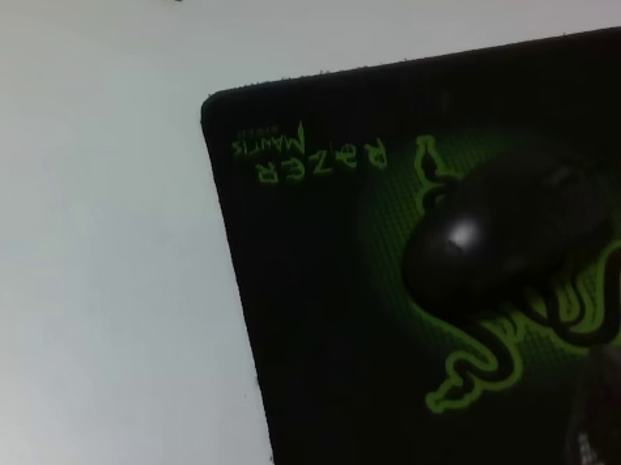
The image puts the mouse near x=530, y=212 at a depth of 365 mm.
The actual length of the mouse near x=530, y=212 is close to 108 mm.
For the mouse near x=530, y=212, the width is 60 mm.
